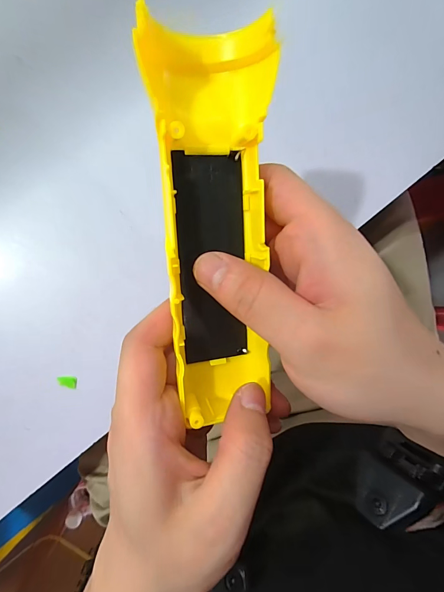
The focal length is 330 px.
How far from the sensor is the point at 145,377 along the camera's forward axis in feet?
0.446

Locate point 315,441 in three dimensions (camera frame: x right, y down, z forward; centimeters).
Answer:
(7.2, 11.2, 25.4)

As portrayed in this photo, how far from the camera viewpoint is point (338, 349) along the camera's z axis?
120 millimetres

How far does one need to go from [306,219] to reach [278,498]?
20.2 cm

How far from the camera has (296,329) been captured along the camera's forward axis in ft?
0.403

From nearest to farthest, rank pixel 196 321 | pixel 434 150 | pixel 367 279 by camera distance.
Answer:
pixel 367 279
pixel 196 321
pixel 434 150

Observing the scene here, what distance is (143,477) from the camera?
0.122m

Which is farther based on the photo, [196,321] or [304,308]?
[196,321]

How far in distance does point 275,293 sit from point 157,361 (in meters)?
0.058

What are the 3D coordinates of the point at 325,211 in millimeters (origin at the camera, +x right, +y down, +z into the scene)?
(42, -34, 133)

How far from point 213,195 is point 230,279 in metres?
0.038

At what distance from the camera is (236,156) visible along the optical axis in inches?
5.47

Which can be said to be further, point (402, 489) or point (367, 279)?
point (402, 489)

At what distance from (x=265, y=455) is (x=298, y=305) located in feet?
0.191

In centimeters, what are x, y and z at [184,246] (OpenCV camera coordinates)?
(-1.6, -2.2, 14.2)

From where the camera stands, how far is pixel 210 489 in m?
0.124

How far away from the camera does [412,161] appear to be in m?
0.288

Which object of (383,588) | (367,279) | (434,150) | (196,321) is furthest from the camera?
(434,150)

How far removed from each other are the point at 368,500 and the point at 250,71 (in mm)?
209

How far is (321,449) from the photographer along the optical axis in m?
0.250

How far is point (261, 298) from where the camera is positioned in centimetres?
12.8

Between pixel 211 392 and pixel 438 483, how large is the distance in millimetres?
127

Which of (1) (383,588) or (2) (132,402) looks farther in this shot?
(1) (383,588)
